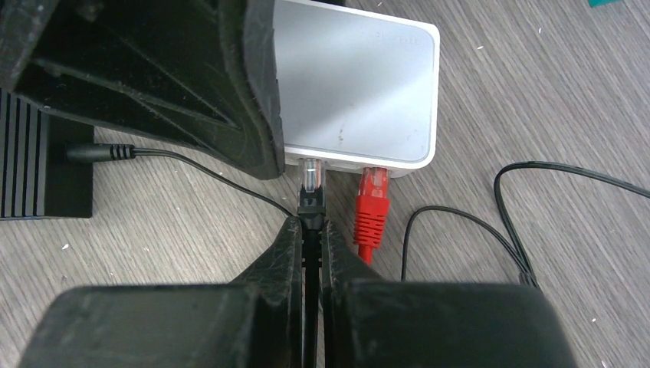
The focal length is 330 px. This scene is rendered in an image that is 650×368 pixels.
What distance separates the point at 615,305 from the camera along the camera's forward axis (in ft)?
0.547

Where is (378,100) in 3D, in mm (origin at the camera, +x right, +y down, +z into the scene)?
(24, -37, 139)

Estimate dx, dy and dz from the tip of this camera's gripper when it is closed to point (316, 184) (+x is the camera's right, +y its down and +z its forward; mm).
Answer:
(1, -20, -14)

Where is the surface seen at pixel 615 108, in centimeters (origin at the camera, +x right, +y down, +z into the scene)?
(15.9, -4.3, 17.7)

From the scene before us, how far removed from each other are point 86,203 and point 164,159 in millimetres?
39

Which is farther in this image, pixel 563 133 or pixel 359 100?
pixel 563 133

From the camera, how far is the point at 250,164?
0.117 meters

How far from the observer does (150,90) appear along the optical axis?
3.11 inches

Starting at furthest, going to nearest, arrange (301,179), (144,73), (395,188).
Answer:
(395,188), (301,179), (144,73)

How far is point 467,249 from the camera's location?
0.164m

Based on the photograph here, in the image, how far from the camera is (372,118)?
13.8 cm

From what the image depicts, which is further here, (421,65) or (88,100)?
(421,65)

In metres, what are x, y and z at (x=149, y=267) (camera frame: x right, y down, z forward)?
(-0.080, 0.037, 0.153)

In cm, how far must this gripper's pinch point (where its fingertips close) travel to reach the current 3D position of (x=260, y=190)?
3.3

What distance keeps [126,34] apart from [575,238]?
0.208 meters

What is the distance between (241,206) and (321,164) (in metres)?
0.048

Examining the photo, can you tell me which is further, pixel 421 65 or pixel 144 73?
pixel 421 65

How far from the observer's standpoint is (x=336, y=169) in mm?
153

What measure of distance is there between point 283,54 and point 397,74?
4.9 centimetres

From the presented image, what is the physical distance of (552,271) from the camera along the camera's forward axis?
16.6 cm

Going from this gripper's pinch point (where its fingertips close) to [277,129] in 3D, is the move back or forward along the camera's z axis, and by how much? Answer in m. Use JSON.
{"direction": "back", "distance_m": 0.051}

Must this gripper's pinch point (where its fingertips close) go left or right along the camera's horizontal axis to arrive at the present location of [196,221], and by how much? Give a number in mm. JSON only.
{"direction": "left", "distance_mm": 56}

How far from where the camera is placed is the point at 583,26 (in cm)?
18.0

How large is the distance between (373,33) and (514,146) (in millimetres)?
94

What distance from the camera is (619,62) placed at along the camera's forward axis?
179 millimetres

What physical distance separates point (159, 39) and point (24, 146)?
0.330 ft

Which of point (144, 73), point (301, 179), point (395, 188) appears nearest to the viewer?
point (144, 73)
